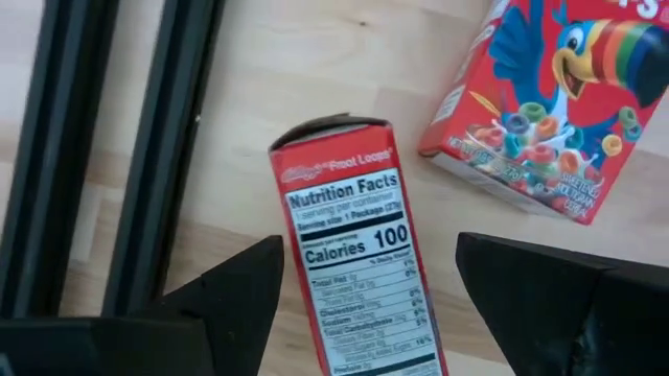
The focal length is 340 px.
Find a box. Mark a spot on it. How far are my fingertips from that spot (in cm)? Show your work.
Where the fingertips would meet: pixel (368, 250), depth ≈ 11.0 cm
Box: pixel (336, 160), depth ≈ 11.1 cm
Forward = object depth - fingertip depth = 11.1 - 11.0 = 0.1 cm
Right of the fingertips ≈ -1.1 cm
Down from the fingertips ≈ -2.9 cm
Distance = √(forward² + right² + down²) = √(0.1² + (-1.1)² + (-2.9)²) = 3.1 cm
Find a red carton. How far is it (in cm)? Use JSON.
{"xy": [549, 104], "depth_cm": 14.6}
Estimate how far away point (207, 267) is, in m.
0.19
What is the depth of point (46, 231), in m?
0.17
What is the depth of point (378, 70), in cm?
19.1
